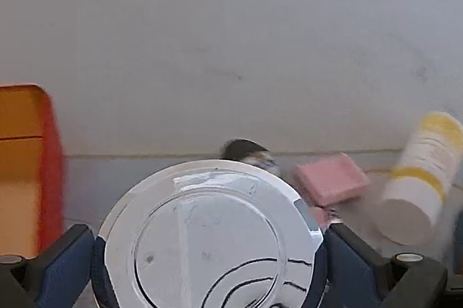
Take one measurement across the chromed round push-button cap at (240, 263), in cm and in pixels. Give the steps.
Physical size ≈ 6.5 cm
Opposite edges: (103, 266), (322, 262)
Size in pixels = sqrt((322 - 103)^2 + (266 - 262)^2) = 219 px
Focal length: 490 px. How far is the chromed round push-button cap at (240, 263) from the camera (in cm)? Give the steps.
Depth = focal length * physical size / size in pixels = 490 * 6.5 / 219 = 14.5 cm
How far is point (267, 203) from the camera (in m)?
0.149
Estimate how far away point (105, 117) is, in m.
0.391
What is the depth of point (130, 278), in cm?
13.8
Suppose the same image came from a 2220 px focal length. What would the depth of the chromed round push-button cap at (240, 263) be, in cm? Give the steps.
Depth = focal length * physical size / size in pixels = 2220 * 6.5 / 219 = 65.9 cm
